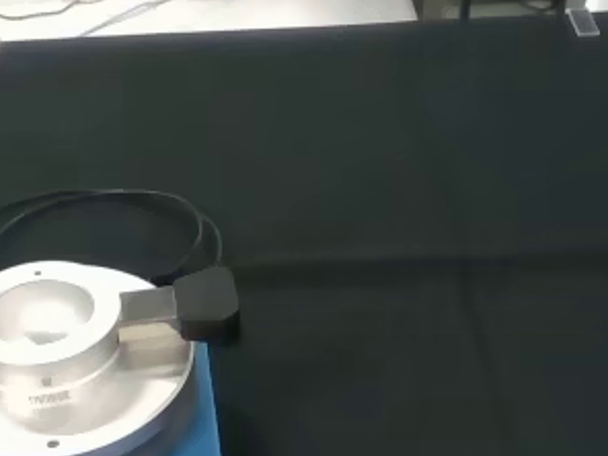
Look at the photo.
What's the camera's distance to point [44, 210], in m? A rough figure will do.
Around 0.85m
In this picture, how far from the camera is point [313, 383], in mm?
Around 716mm
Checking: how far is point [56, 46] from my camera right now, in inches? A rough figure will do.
Around 41in
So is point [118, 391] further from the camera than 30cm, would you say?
Yes
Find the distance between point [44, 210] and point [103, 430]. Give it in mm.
Around 316mm
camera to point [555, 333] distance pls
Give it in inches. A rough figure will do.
Around 30in
